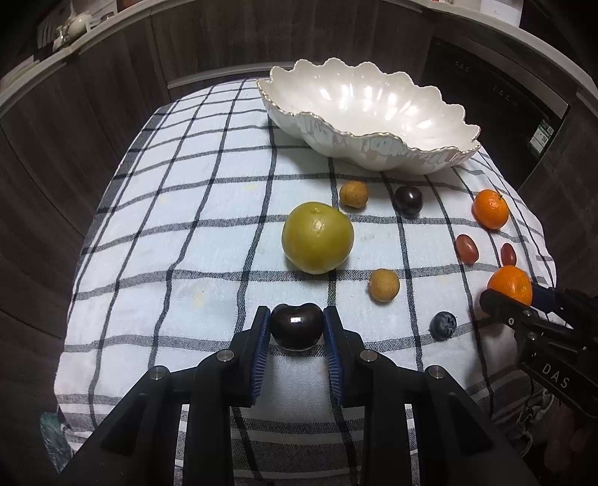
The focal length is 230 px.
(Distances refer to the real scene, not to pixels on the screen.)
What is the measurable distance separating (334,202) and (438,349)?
5.99 inches

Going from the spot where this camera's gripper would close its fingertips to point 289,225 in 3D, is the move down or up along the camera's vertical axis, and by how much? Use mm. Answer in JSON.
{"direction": "up", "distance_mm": 53}

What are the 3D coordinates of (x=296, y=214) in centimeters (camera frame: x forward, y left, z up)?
(14.0, 0.0, 2.5)

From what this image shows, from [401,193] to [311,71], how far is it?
0.846ft

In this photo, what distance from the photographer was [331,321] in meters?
0.103

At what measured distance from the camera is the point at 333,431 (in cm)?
11.0

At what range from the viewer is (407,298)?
156 millimetres

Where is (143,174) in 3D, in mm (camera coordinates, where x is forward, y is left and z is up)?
(220, 186, 98)

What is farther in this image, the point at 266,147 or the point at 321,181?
the point at 266,147

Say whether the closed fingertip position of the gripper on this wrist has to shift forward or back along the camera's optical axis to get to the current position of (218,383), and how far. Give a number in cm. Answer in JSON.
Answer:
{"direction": "back", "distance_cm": 7.2}

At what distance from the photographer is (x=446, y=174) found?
231mm

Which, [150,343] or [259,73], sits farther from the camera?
[259,73]

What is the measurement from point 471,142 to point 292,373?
0.290 m

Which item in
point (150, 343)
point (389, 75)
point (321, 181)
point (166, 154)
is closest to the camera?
point (150, 343)

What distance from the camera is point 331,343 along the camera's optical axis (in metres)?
0.085

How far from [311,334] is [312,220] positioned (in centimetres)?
6.6

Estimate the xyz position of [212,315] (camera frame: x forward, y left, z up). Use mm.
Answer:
(147, 58, -42)

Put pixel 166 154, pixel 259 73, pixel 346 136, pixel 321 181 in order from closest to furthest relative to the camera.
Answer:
pixel 346 136, pixel 321 181, pixel 166 154, pixel 259 73

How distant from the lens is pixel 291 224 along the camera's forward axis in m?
0.139

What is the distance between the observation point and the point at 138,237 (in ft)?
0.582

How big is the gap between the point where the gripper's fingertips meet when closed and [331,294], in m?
0.038

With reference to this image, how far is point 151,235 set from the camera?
179mm

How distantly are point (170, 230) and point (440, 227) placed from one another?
0.828 feet

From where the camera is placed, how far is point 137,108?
612 mm

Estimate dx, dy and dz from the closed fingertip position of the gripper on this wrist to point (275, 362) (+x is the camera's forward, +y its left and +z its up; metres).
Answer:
(0.003, 0.013, -0.033)

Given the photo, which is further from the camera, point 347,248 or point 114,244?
point 114,244

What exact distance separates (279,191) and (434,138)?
0.236 metres
